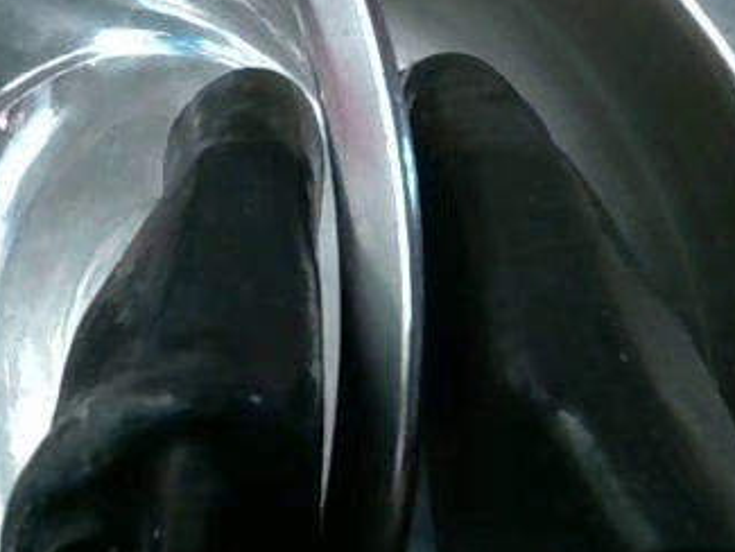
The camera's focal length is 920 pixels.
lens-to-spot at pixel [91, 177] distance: 144 mm
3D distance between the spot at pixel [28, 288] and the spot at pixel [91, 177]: 22 mm
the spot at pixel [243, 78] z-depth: 81 mm
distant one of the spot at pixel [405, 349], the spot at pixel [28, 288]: the spot at pixel [28, 288]
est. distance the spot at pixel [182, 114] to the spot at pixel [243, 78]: 7 mm
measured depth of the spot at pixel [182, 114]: 82 mm
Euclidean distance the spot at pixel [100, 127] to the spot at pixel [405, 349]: 96 mm
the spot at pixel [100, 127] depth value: 142 mm
